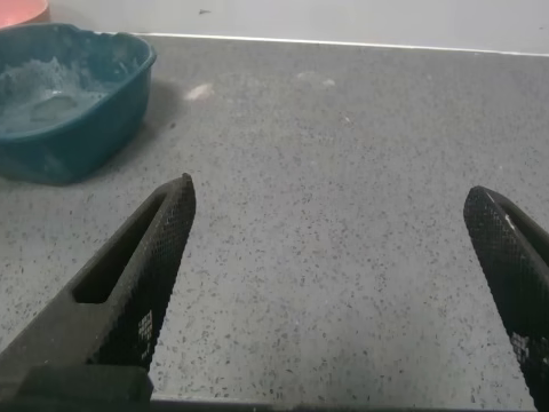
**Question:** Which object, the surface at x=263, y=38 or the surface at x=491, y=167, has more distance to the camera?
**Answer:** the surface at x=263, y=38

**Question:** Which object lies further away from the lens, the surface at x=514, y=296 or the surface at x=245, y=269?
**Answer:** the surface at x=245, y=269

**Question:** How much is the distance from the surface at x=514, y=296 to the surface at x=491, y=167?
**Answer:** 34.0 cm

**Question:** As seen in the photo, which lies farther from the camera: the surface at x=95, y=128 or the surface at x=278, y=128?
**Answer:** the surface at x=278, y=128

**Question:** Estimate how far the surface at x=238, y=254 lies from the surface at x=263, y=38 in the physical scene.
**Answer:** 43.6 cm

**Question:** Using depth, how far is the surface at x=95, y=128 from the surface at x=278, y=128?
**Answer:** 19.1 cm

